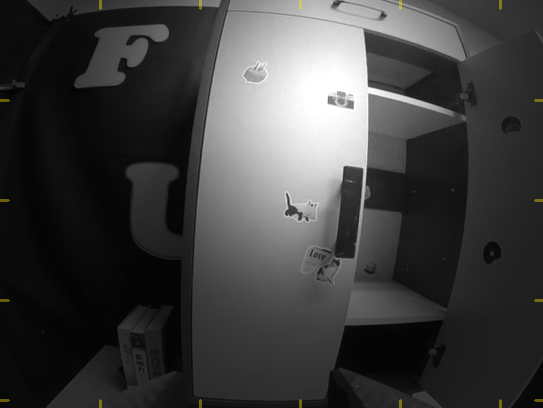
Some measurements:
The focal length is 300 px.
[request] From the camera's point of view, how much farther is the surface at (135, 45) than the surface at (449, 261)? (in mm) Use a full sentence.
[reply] Depth-wise, the surface at (135, 45) exceeds the surface at (449, 261) by 279 mm.
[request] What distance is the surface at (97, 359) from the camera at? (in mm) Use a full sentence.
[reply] Looking through the camera, the surface at (97, 359) is about 629 mm away.
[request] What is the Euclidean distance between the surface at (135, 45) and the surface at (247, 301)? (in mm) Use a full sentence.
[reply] Taking depth into account, the surface at (135, 45) and the surface at (247, 301) are 964 mm apart.
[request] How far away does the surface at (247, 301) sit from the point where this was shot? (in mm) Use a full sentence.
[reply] The image puts the surface at (247, 301) at a depth of 409 mm.
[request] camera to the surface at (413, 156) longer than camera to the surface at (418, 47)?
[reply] Yep.
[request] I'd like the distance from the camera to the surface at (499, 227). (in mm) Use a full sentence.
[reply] Measured from the camera, the surface at (499, 227) is 375 mm away.
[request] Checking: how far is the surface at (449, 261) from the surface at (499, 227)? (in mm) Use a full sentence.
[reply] As the crow flies, the surface at (449, 261) to the surface at (499, 227) is 162 mm.
